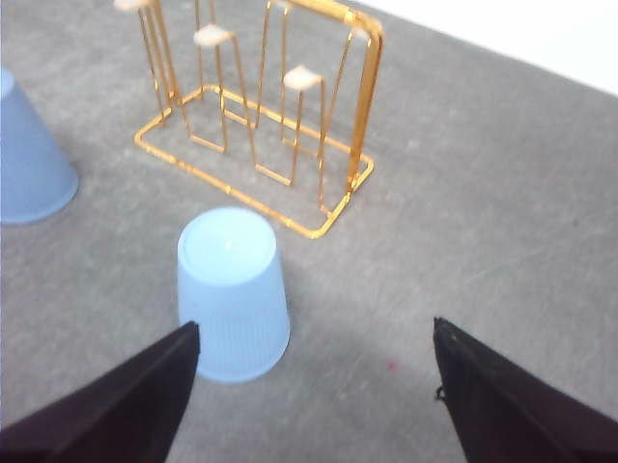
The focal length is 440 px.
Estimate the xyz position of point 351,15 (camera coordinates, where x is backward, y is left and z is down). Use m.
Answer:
(-0.307, -0.024, -0.150)

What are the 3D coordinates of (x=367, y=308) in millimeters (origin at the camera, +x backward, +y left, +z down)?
(-361, -41, 65)

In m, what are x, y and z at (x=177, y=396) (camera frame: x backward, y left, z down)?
(-0.107, 0.034, 0.041)

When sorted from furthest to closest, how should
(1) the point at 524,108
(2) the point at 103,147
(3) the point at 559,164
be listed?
(1) the point at 524,108
(3) the point at 559,164
(2) the point at 103,147

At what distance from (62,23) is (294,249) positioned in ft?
1.590

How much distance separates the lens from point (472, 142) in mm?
516

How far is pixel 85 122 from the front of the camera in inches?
18.55

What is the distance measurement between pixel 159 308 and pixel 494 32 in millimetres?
602

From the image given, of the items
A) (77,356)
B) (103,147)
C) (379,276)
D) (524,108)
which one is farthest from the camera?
(524,108)

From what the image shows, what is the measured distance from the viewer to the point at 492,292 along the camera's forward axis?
383mm

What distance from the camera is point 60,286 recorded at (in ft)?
1.135

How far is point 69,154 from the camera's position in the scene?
0.439 m

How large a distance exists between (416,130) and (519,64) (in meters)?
0.250

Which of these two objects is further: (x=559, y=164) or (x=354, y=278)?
(x=559, y=164)

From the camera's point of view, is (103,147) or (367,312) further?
(103,147)

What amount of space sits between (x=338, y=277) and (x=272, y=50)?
0.371 metres

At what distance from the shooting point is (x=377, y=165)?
0.474 m

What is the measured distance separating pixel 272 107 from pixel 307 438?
36.7cm

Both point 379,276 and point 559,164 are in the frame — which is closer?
point 379,276

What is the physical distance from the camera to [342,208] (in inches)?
16.78

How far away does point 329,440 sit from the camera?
0.966ft

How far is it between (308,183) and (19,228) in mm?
261

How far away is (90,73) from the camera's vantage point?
52.7 cm
